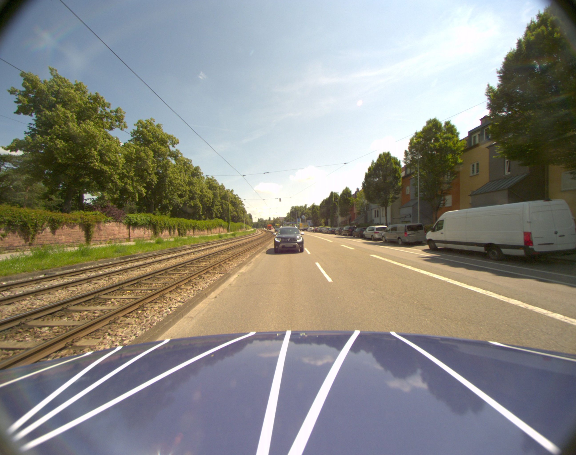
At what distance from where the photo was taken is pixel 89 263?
8773 millimetres

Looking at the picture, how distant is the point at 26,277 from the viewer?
6550mm

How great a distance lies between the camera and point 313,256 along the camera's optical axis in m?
11.3

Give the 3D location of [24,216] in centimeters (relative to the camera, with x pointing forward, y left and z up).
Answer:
(1166, 1528, 75)

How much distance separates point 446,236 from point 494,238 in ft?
10.00

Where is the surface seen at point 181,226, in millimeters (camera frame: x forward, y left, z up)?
(29857, 15944, 537)

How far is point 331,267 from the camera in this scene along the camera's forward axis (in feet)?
26.6

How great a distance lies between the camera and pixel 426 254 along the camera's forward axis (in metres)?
12.4

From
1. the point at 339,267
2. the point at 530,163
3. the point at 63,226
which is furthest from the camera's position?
the point at 63,226

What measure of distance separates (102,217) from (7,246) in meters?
6.16

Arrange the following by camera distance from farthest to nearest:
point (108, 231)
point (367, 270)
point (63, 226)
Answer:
point (108, 231)
point (63, 226)
point (367, 270)

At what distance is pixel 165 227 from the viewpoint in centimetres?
2579

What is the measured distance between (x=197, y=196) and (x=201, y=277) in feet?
123

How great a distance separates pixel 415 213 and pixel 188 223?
32527 mm

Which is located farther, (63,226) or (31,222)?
(63,226)

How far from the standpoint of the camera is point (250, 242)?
2265cm

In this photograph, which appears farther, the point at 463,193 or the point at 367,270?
the point at 463,193

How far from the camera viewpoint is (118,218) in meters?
18.5

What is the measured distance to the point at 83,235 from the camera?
604 inches

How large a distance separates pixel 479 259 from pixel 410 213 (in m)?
16.9

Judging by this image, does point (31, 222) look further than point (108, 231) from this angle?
No

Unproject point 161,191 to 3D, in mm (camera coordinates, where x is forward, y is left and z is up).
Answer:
(29516, 18586, 5545)

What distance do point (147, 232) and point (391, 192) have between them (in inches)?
1245
